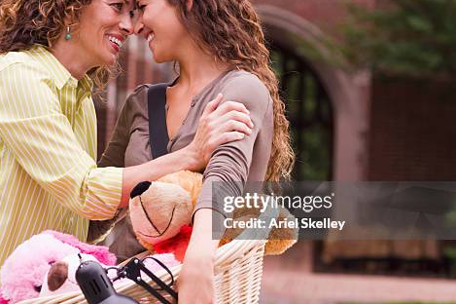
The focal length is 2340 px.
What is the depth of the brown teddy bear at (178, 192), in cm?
487.9
